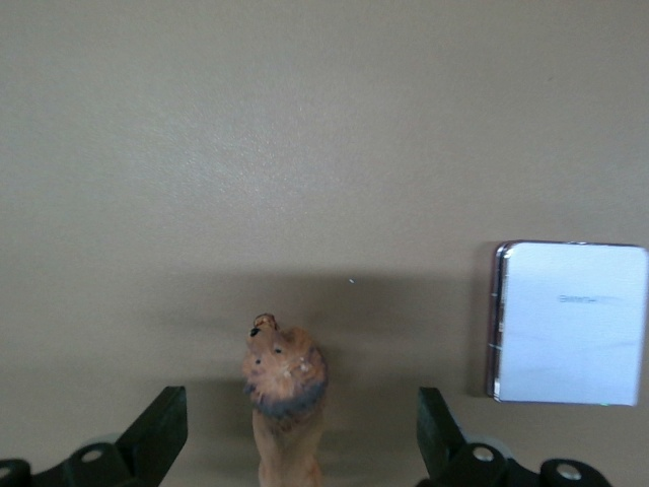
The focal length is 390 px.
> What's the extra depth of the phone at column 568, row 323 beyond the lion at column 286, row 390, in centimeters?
5
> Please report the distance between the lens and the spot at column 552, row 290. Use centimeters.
20
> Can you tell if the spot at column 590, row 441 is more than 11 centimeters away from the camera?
Yes
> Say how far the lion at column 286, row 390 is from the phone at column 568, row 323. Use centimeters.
15
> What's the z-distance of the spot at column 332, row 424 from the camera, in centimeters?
21
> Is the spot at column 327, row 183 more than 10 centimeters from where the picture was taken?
Yes
